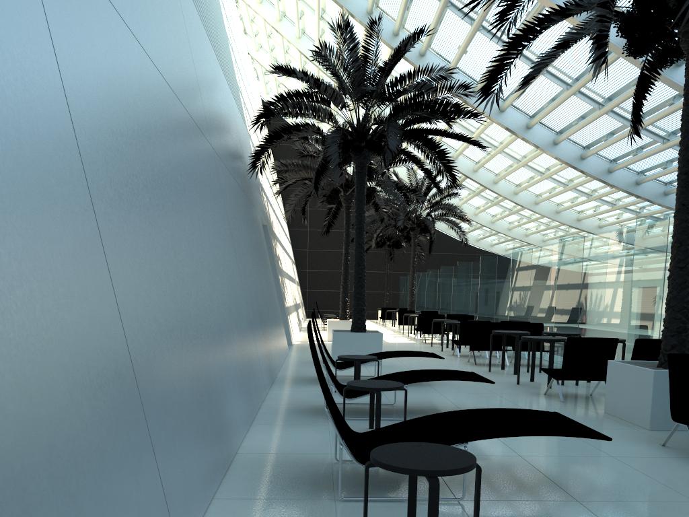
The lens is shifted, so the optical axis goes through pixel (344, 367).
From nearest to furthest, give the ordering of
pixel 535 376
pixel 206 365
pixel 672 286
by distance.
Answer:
pixel 206 365
pixel 672 286
pixel 535 376

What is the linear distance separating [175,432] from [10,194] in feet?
5.45

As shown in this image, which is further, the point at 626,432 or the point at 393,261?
the point at 393,261

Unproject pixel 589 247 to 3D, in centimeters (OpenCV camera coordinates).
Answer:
(477, -235, 1144)

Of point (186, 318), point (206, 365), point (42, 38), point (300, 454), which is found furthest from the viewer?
point (300, 454)

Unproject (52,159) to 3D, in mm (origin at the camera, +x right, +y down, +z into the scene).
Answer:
(-1179, -842, 2371)

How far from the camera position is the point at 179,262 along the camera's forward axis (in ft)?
14.0

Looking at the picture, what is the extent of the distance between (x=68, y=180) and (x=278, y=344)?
895cm

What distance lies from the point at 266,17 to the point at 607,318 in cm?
1906

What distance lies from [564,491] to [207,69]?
313 inches

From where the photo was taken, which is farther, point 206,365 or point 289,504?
point 206,365

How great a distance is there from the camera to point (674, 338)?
6639 millimetres

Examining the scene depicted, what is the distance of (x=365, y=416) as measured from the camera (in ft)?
21.8

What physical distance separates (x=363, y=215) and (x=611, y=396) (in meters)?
6.68

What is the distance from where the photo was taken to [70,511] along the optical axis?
6.35 feet

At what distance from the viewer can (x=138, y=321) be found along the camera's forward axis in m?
3.04

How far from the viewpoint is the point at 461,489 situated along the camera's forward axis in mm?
4163

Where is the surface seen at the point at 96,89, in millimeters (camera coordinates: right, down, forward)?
(-1327, -1487, 3140)

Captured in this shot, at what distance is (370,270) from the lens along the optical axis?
36534mm

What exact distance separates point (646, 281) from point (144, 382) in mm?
8320

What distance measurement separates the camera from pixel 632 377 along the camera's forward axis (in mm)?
6597

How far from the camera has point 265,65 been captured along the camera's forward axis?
2858 centimetres

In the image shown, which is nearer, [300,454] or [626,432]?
[300,454]
